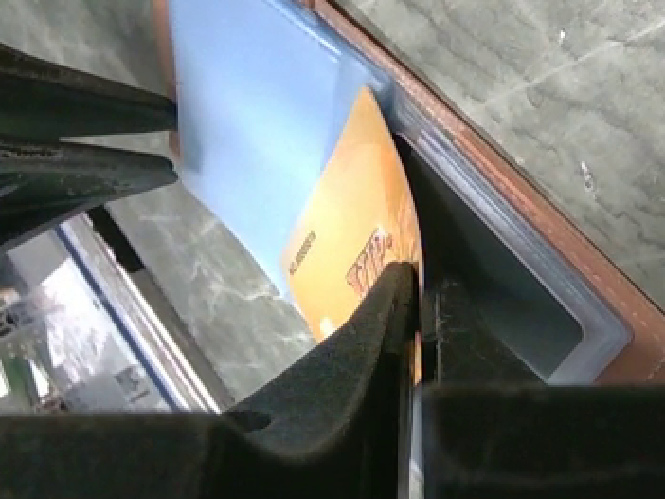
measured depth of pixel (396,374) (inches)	4
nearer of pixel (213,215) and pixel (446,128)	pixel (446,128)
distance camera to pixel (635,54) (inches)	4
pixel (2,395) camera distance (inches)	42
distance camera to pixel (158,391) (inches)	17
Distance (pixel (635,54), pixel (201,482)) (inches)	4
